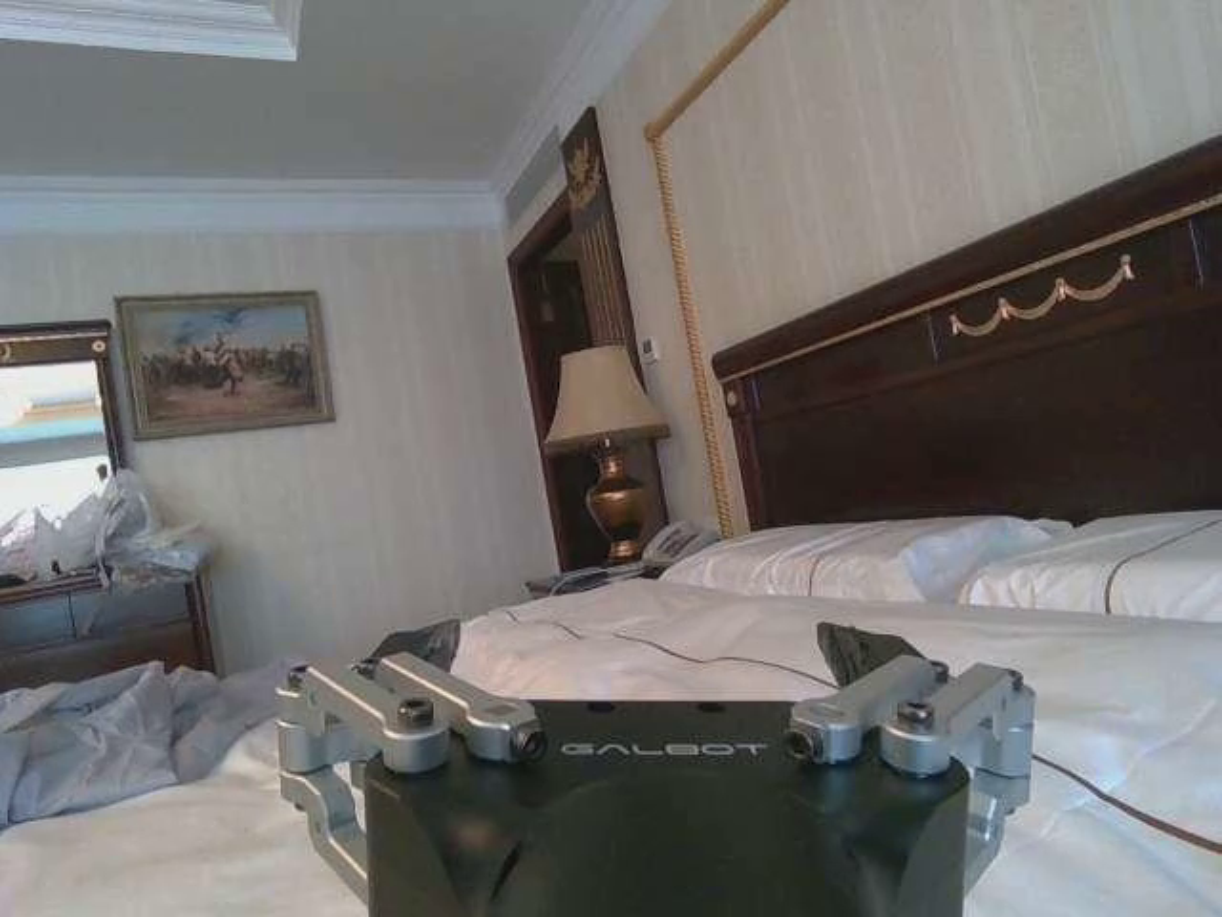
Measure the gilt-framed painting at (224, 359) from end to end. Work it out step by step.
Actual size: about 60.2 cm
Endpoints: (218, 295), (232, 430)
Size in pixels = sqrt((232 - 218)^2 + (430 - 295)^2) = 136 px
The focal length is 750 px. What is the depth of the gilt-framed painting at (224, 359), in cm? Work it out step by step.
Depth = focal length * actual size / size in pixels = 750 * 60.2 / 136 = 332.0 cm
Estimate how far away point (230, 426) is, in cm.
324.6
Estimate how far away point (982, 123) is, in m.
1.398
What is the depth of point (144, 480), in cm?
282.5
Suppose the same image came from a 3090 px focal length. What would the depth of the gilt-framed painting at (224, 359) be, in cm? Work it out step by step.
Depth = focal length * actual size / size in pixels = 3090 * 60.2 / 136 = 1367.8 cm
